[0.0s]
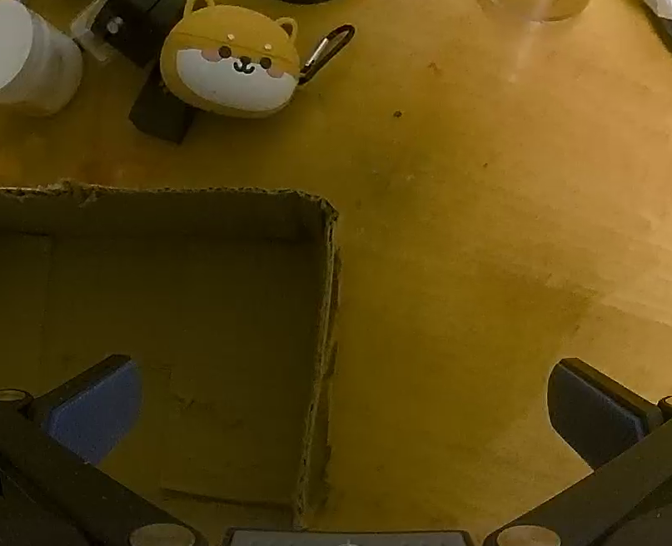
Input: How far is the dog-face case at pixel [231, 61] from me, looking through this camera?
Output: About 27.6 cm
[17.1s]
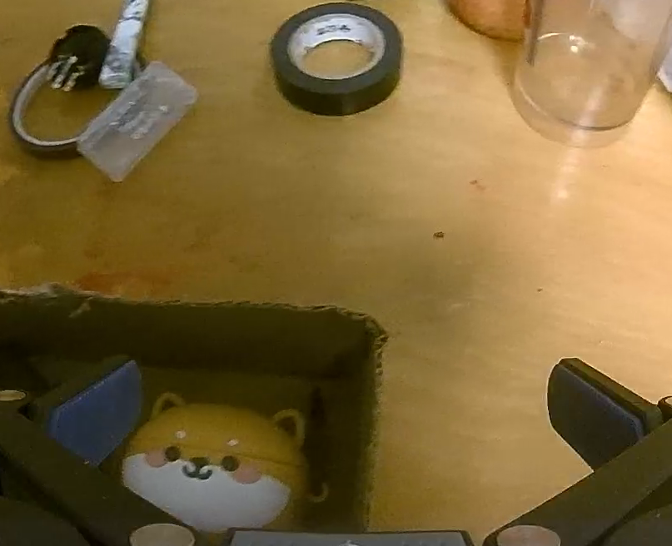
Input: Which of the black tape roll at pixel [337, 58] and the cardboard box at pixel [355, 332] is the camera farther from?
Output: The black tape roll
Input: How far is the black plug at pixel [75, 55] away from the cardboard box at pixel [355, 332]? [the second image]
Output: About 25.3 cm
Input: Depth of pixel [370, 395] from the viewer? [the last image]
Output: About 18.5 cm
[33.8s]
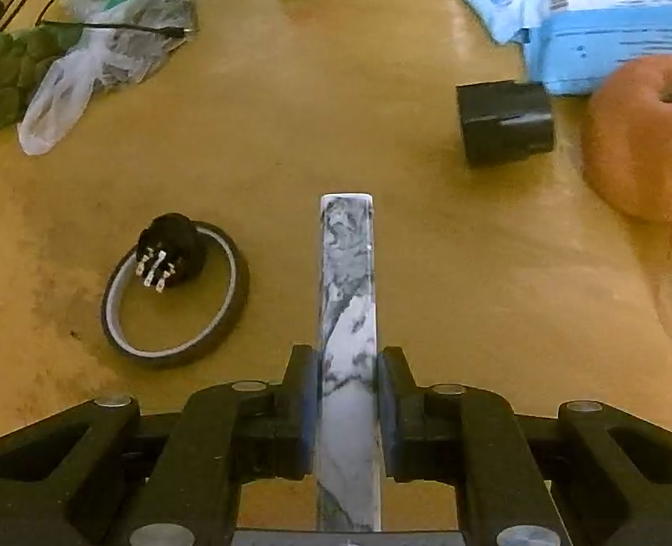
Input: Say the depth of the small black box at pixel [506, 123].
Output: About 29.0 cm
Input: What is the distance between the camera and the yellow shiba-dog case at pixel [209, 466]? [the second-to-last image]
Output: About 20.3 cm
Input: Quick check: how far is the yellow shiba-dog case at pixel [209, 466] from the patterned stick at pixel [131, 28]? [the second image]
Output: About 26.5 cm
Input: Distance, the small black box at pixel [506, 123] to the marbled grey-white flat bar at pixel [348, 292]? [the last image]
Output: About 19.3 cm
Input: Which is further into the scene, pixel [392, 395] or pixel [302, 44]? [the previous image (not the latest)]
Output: Pixel [302, 44]
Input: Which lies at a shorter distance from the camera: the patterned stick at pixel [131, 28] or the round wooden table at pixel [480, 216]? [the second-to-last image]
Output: The round wooden table
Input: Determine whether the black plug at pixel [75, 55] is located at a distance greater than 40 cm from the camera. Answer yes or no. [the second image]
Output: No
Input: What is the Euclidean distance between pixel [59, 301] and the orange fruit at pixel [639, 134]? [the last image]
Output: About 34.1 cm
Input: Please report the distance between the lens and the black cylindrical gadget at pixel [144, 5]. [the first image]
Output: About 28.0 cm
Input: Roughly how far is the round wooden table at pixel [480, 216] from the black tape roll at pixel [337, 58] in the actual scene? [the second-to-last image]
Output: About 12.8 cm
